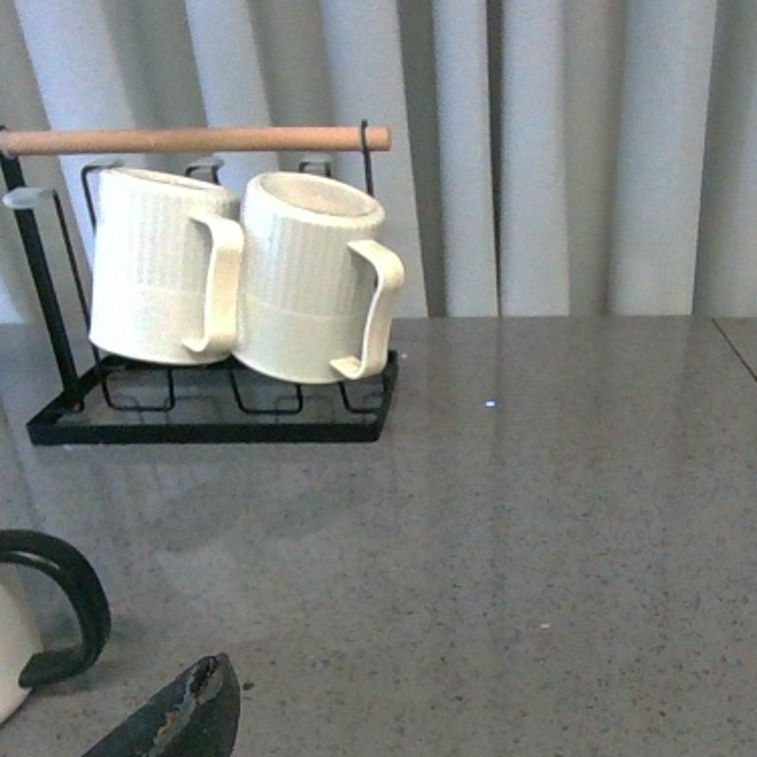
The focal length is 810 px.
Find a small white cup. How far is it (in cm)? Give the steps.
Position in the image: (170, 237)
Edges: (161, 361), (173, 176)
Size in pixels = √((173 - 161)² + (361 - 176)²) = 185 px
Actual size ≈ 10.2 cm
Depth = focal length · actual size / size in pixels = 810 · 10.2 / 185 = 44.7 cm
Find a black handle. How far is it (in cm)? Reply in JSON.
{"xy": [31, 550], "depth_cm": 27.9}
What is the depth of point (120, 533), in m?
0.425
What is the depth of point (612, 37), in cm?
64.4
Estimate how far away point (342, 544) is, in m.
0.413
